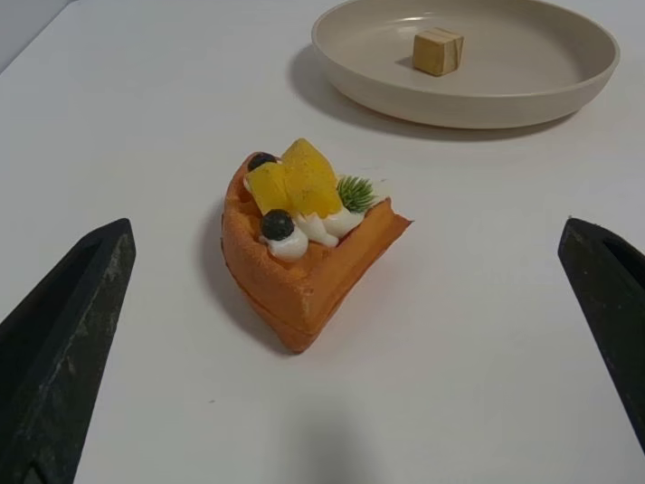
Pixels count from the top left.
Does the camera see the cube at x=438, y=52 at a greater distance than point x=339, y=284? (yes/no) Yes
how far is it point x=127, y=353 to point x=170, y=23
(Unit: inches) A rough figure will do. 15
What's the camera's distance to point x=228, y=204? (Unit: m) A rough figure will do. 0.25
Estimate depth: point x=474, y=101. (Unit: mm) 346
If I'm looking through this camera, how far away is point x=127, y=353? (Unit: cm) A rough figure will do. 23
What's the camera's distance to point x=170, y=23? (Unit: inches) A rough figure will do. 21
